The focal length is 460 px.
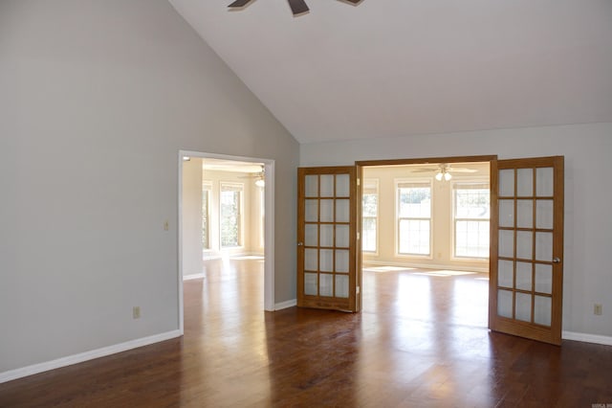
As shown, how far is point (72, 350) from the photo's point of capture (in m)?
4.25

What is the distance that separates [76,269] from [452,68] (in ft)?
13.7

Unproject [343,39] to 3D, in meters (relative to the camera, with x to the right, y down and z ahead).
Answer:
(0.39, -1.70, 4.81)

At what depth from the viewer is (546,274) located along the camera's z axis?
198 inches

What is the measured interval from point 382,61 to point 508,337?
3.33 meters

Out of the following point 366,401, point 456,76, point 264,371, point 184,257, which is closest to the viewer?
point 366,401

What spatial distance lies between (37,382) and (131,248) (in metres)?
1.43

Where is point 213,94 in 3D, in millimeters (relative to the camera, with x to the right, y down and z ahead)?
(-1111, -1318, 5578)

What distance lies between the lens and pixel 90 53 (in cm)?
436

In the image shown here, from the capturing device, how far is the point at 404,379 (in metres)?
3.87

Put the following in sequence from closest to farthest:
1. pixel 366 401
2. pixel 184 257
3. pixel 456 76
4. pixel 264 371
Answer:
pixel 366 401 → pixel 264 371 → pixel 456 76 → pixel 184 257

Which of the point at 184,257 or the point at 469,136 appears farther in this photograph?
the point at 184,257

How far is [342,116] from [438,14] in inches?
84.3

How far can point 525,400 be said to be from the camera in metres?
3.48

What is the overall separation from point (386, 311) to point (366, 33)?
3.66m

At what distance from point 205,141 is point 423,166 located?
674 centimetres

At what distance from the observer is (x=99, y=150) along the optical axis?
4.44 meters

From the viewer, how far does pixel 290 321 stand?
5816 millimetres

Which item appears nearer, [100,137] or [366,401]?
[366,401]

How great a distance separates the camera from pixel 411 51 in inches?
185

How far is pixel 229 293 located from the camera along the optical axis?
24.8 ft

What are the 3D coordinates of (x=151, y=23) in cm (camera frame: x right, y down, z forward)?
(-162, -190, 487)

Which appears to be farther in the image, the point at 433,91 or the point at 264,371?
the point at 433,91
